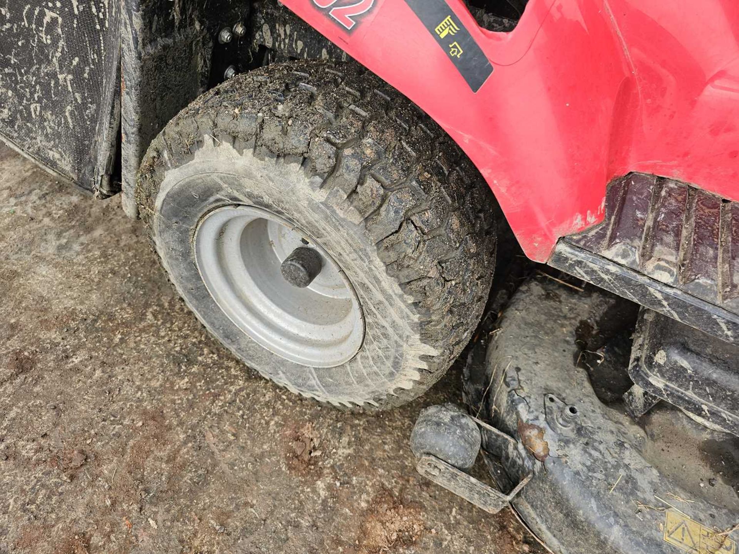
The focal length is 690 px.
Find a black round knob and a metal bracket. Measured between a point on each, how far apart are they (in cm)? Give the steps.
Black round knob: at (301, 267), depth ≈ 74.3 cm
Metal bracket: at (466, 484), depth ≈ 74.8 cm
Difference across the image ≈ 29.7 cm
Depth difference = 74.8 − 74.3 = 0.5 cm
Total distance = √(difference across the image² + depth difference²) = √(29.7² + 0.5²) = 29.7 cm
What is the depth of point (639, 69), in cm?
56.7
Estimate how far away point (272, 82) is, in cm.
66.8
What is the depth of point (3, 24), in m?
0.820
